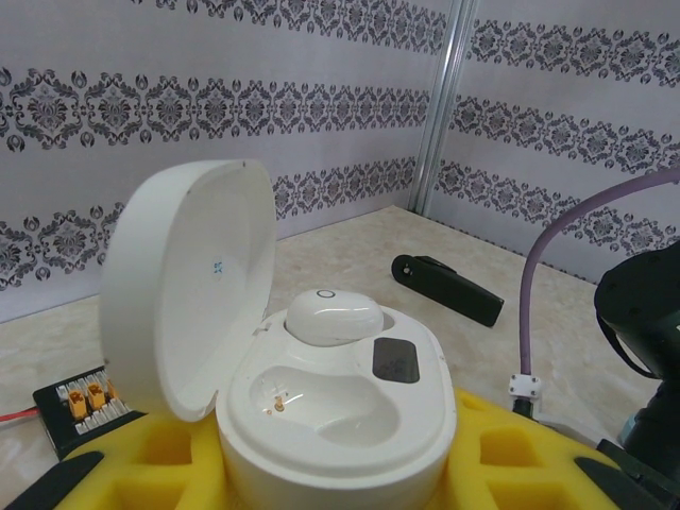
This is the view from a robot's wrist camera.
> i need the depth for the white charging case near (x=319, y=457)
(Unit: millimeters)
55
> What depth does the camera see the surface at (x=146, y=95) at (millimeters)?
438
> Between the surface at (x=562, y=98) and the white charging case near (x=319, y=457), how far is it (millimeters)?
832
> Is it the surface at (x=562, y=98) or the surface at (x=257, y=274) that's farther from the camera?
surface at (x=562, y=98)
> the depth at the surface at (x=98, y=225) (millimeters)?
453
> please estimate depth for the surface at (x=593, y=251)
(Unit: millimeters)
747
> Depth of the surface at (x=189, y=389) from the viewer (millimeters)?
64
